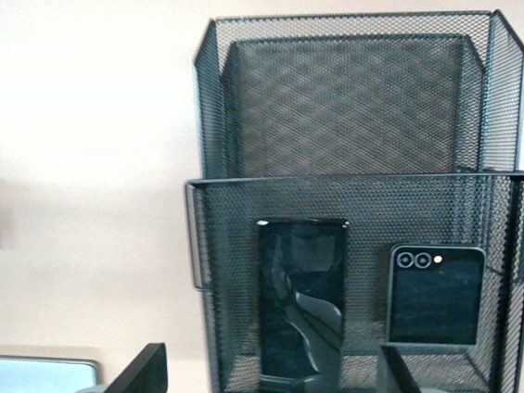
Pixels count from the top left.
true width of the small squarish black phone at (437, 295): 0.071 m
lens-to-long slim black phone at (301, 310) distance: 0.287 m
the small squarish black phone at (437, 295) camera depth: 0.279 m
